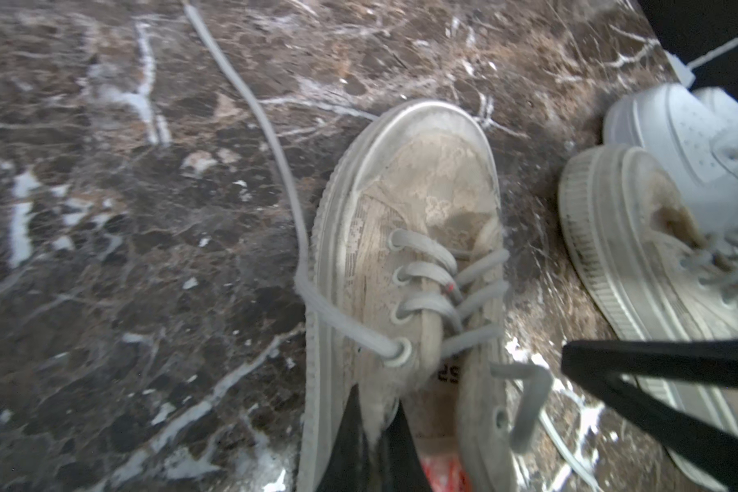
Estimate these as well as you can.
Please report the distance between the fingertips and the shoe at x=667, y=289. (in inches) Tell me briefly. Roughly 8.6 inches.
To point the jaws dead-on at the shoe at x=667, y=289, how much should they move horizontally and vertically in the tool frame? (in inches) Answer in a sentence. Move 7.8 inches to the right and 0.9 inches down.
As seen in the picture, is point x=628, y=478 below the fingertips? Yes.
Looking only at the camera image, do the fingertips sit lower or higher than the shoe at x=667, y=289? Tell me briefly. The fingertips are lower in the camera image.
